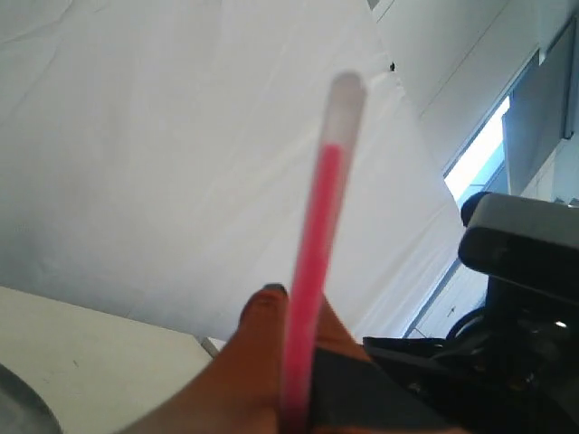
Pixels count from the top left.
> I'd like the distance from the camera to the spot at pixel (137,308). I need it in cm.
It's about 81.0 centimetres away.
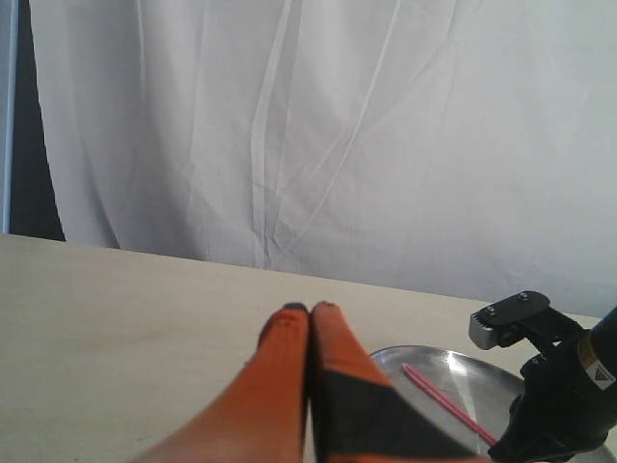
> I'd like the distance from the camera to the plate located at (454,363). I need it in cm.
It's about 49.4 centimetres away.
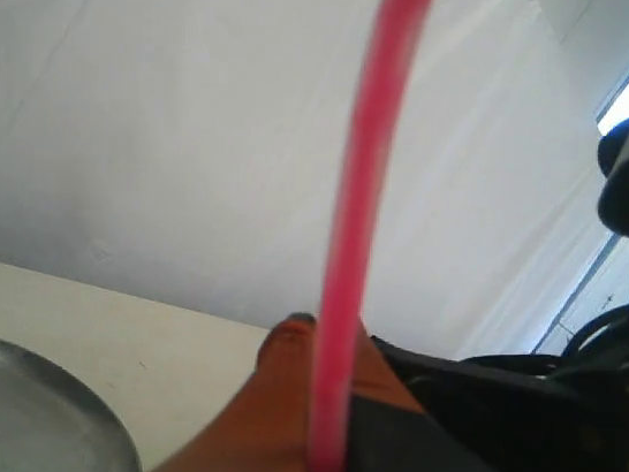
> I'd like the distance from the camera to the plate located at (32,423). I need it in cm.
It's about 42.6 centimetres away.
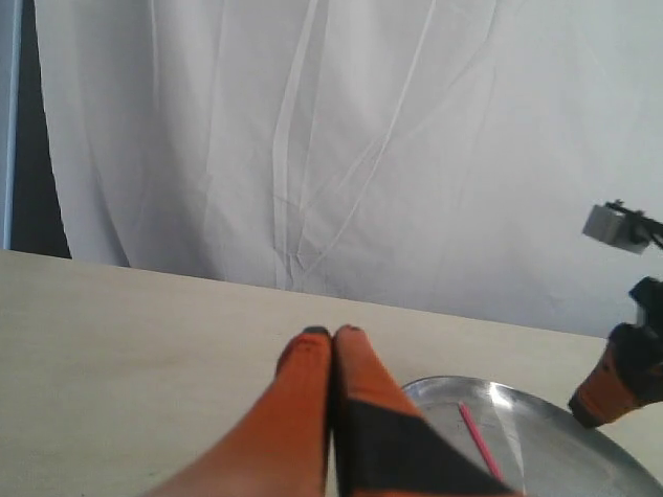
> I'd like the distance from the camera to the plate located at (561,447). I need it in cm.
It's about 44.0 centimetres away.
